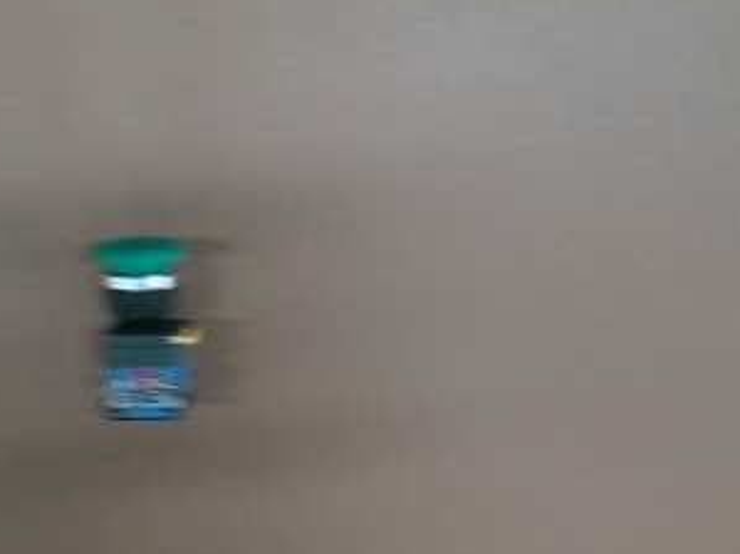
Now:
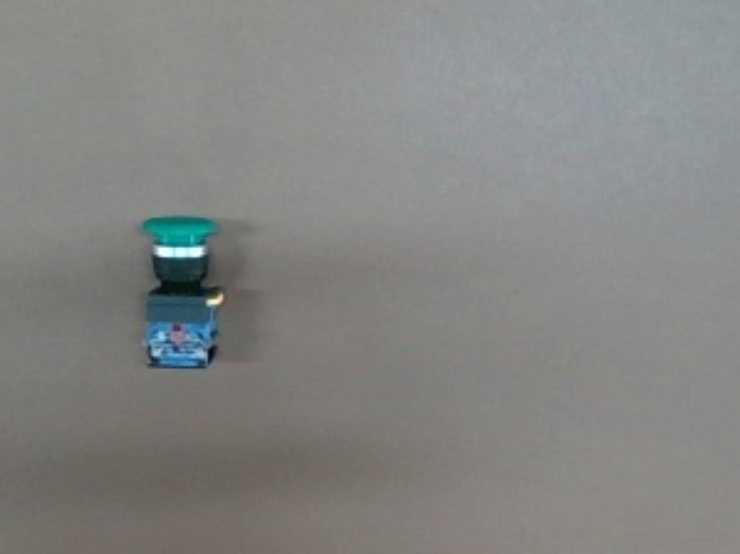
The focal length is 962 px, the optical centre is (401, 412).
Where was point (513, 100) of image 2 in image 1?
[527, 84]
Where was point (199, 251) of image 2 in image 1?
[163, 281]
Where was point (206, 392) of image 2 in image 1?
[180, 439]
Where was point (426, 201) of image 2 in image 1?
[430, 206]
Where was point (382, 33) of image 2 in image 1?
[370, 9]
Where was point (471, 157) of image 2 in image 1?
[480, 152]
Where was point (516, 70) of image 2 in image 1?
[529, 48]
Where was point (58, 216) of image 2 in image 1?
out of view
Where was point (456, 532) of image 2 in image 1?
out of view
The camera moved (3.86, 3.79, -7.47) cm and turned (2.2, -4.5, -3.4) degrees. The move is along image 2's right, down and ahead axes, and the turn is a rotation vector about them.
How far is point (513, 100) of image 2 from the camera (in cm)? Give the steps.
In image 1: (527, 84)
Lens distortion: small
With the camera's turn undone = (527, 84) rotated by (-2.2, 4.5, 3.4) degrees = (621, 131)
Disparity in x = 621 − 513 = 108 px
Pixels from centre = 621 − 401 = 220 px
Depth = (focal length × move right − pixels from centre × move ahead) ÷ disparity = (962 × 3.86 − 220 × (-7.47)) ÷ 108 = (3713.32 − (-1643.4)) ÷ 108 = 5356.72 ÷ 108 = 49.6 cm
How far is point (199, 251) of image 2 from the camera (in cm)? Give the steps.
In image 1: (163, 281)
Lens distortion: small
With the camera's turn undone = (163, 281) rotated by (-2.2, 4.5, 3.4) degrees = (250, 309)
Disparity in y = 309 − 251 = 58 px
Pixels from centre = 309 − 412 = -103 px
Depth = (focal length × move down − pixels from centre × move ahead) ÷ disparity = (962 × 3.79 − (-103) × (-7.47)) ÷ 58 = (3645.98 − 769.41) ÷ 58 = 2876.57 ÷ 58 = 49.6 cm
